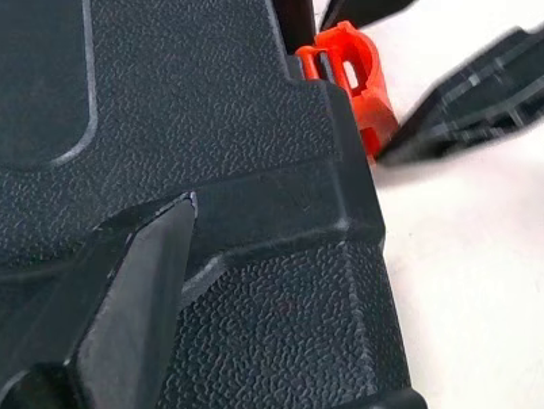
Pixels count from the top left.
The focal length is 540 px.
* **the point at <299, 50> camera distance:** 14.3 centimeters
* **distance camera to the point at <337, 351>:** 9.7 centimeters
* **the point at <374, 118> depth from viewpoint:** 14.5 centimeters
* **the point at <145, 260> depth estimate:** 8.1 centimeters
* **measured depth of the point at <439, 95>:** 12.6 centimeters
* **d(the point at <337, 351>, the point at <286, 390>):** 1.1 centimeters
